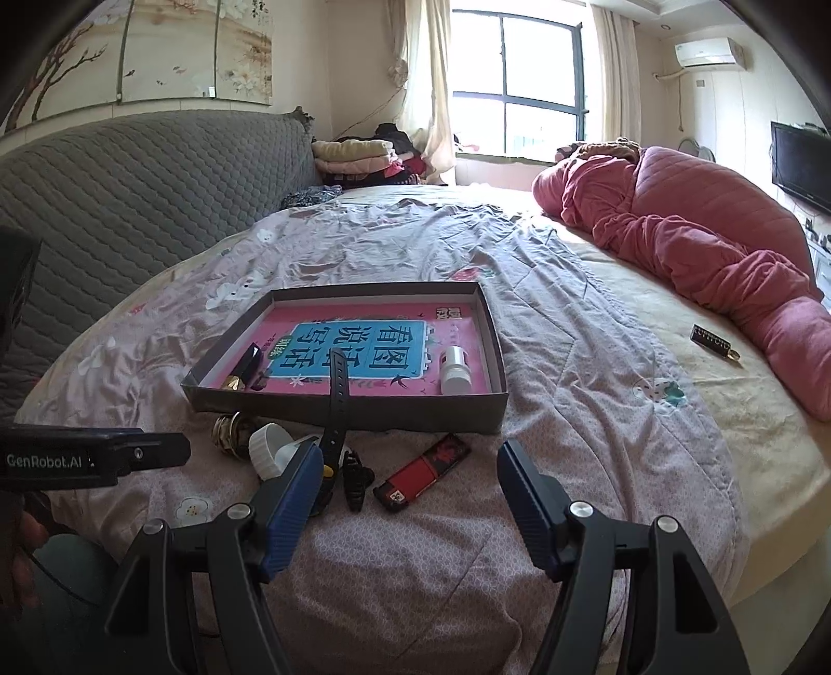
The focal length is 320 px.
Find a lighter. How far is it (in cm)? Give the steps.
Position in the image: (422, 473)
Edge pixels: (412, 460), (432, 485)
Size in the image = √((432 - 412)² + (485 - 460)²) = 32 px
Real size ≈ 2.4 cm
Distance = focal length × real size / size in the image = 320 × 2.4 / 32 = 24.0 cm
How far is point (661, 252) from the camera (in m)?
0.518
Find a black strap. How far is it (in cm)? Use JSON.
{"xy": [338, 395], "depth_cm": 22.4}
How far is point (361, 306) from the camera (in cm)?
43.5
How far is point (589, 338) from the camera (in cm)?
34.2
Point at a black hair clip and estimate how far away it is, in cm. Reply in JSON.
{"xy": [356, 481], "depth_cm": 20.8}
